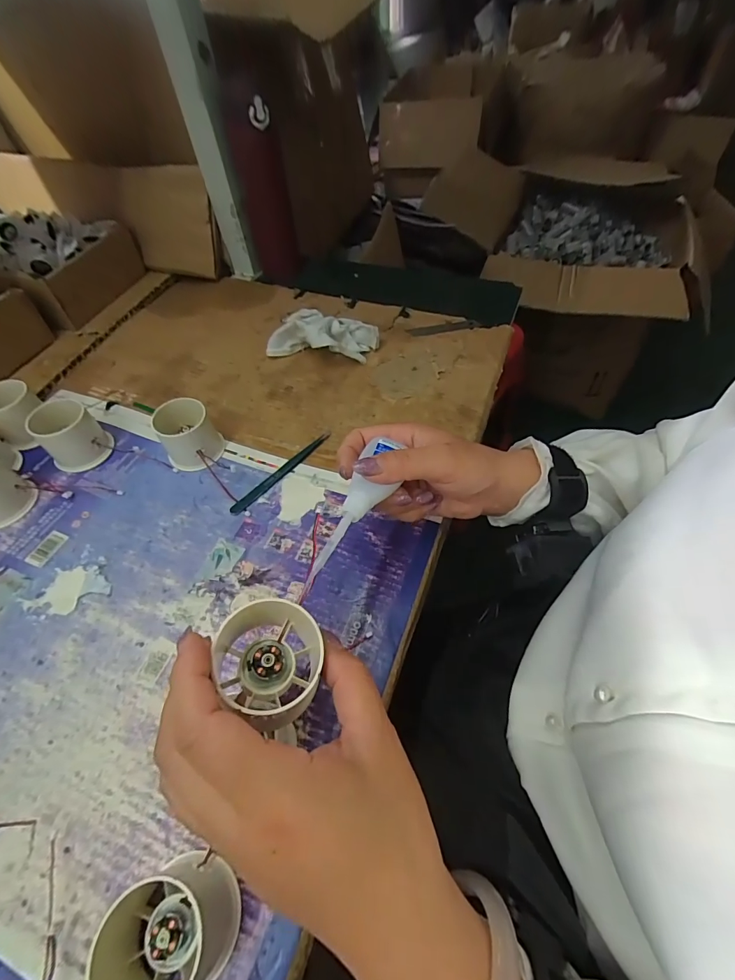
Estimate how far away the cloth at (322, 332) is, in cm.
50.2
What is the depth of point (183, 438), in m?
0.372
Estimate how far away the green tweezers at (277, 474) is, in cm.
40.4
